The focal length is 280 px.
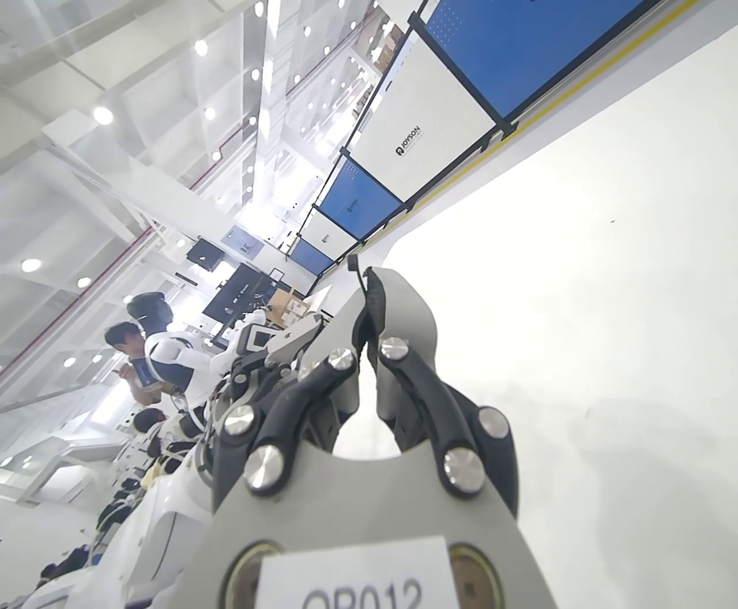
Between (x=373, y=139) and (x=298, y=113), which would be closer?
(x=373, y=139)

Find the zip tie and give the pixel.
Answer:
(351, 266)

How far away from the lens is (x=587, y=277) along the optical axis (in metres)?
0.23

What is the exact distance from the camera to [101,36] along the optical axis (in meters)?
3.61

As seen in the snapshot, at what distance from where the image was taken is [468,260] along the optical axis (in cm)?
40.0

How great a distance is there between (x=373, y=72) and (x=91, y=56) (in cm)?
489.7

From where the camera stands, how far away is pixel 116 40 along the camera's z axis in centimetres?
365.8

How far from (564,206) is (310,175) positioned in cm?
662.9

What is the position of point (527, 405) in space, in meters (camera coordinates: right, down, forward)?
(0.127, 0.093, 0.212)

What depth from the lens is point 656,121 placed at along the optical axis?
0.26 m

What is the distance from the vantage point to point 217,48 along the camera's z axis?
185.56 inches

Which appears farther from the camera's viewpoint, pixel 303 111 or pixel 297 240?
pixel 303 111

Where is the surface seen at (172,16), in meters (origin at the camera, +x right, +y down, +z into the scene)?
(-3.118, -4.279, 3.958)

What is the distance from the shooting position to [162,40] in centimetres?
390.6

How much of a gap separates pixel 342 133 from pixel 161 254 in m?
4.83

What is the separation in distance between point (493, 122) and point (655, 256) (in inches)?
96.52

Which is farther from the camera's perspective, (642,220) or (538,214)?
(538,214)

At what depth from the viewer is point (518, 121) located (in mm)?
1992
